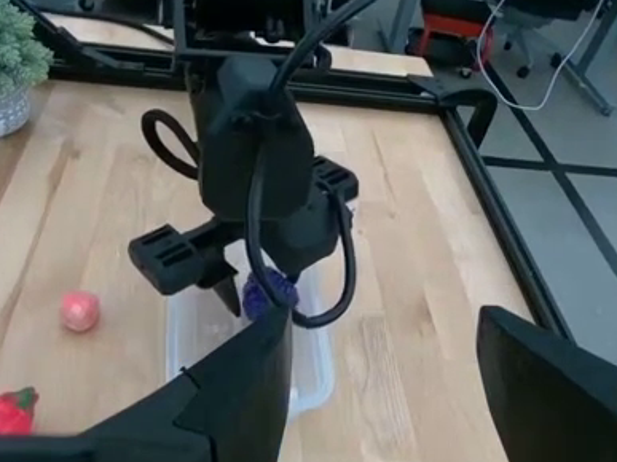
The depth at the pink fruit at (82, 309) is 419 mm.
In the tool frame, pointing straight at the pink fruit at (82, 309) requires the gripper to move down.
